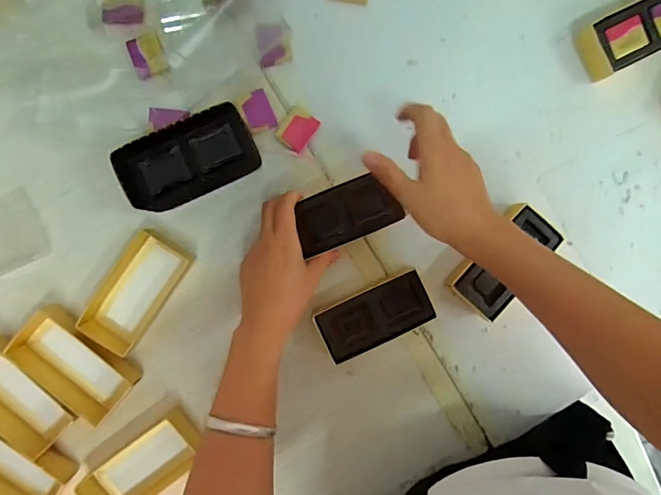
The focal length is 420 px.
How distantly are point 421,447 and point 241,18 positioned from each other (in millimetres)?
490

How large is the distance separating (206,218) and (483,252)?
0.878ft

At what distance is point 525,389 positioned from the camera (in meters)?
0.453

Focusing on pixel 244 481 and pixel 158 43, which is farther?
pixel 158 43

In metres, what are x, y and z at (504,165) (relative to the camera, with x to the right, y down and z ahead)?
(0.188, -0.089, 0.447)

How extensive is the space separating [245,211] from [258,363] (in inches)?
6.46

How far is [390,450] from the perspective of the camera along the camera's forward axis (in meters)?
0.461

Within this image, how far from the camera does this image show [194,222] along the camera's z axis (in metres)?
0.424

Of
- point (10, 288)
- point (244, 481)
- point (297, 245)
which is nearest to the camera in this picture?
point (244, 481)

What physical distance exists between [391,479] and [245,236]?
31.0 cm

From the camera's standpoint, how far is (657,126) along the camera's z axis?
17.57 inches

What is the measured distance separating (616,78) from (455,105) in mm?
172

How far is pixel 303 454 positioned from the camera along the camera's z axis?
0.452 meters

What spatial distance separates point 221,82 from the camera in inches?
16.54

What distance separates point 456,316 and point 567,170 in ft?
0.648

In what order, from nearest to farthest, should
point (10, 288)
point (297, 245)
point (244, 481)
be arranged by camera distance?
point (244, 481) < point (297, 245) < point (10, 288)

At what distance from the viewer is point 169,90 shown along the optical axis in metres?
0.415

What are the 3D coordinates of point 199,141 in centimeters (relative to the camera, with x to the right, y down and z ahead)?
(-11.6, -9.4, 36.8)

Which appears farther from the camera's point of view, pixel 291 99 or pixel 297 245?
pixel 291 99

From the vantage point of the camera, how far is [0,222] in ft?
1.324

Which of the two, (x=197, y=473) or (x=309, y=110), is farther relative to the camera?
(x=309, y=110)

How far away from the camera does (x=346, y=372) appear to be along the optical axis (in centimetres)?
45.0

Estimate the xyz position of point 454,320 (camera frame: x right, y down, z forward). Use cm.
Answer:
(13.4, 7.9, 45.1)
